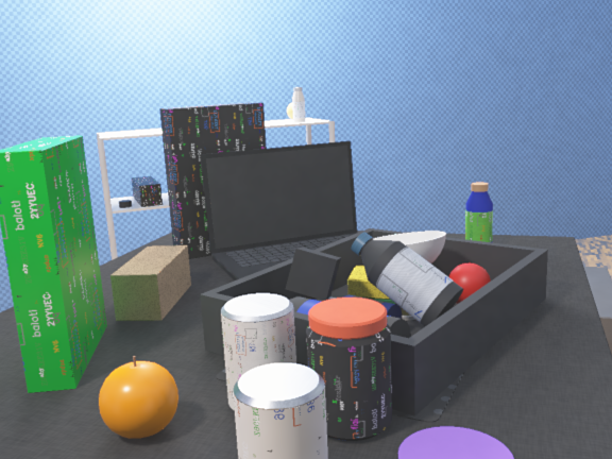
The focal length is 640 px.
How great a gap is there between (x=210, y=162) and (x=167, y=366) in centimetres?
52.6

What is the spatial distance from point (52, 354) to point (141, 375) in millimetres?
172

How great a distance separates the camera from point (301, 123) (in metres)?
2.170

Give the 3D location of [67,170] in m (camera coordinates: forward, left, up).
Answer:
(0.758, 0.286, 0.071)

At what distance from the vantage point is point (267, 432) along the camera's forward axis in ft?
1.413

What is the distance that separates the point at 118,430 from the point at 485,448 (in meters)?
0.337

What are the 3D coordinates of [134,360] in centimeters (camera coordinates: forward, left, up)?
(61.0, 16.6, -12.7)

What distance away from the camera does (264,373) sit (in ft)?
1.539

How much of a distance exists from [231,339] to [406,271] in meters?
0.262

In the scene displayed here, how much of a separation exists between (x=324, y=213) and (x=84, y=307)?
2.034 feet

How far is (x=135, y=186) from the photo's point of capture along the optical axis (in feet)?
7.079

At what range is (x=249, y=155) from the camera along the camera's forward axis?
4.052 ft

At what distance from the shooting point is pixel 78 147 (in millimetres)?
819

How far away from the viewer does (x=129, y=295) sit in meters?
0.920

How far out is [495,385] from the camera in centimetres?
69.1

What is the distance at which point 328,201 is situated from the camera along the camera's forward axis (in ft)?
4.291

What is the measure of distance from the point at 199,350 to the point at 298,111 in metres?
1.502

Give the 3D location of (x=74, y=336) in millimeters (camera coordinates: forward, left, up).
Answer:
(736, 270, -124)
